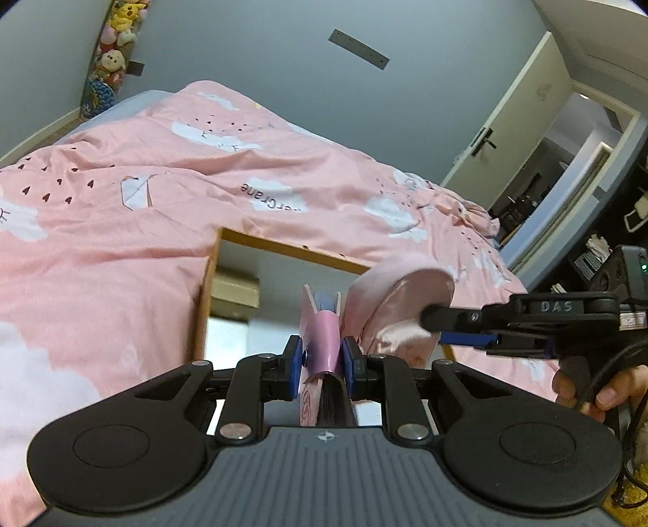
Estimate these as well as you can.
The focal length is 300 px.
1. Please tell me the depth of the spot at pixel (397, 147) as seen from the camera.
2.03 m
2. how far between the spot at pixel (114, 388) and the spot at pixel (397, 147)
2.21 m
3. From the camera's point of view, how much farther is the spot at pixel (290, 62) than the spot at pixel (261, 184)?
1.01 m
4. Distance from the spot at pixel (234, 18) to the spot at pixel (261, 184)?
1.64 m
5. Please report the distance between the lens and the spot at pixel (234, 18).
1.33 m
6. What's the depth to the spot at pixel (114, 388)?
0.17 m
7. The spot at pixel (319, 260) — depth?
0.36 m
